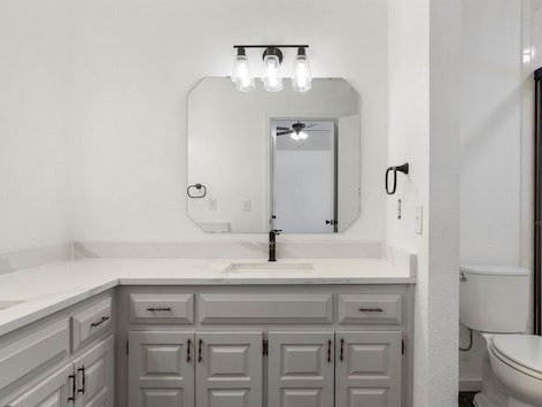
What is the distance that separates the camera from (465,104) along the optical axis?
2.29m

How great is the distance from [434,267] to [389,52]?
135 cm

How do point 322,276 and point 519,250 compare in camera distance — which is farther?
point 519,250

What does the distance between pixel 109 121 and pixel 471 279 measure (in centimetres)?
230

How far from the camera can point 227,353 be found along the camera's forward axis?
1.81 meters

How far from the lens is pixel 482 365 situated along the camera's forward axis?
2128mm

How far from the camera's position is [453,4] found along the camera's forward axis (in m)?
1.56

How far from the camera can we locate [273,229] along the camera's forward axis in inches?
93.8

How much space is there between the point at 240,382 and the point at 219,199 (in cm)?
104

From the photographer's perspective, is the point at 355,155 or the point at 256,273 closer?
the point at 256,273

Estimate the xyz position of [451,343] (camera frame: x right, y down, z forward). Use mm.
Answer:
(756, 583, 1580)

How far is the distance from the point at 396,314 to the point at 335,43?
1605 mm

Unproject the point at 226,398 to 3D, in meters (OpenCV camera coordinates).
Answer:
(-0.20, 0.89, 1.82)

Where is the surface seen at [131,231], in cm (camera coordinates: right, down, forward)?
(-83, 17, 244)

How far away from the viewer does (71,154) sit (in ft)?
8.02

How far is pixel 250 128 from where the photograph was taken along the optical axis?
239cm

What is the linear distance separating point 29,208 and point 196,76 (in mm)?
1153

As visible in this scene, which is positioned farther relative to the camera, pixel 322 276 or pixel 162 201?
pixel 162 201

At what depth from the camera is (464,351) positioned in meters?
2.29

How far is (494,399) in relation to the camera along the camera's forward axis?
198 cm

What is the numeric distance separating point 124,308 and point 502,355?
175cm
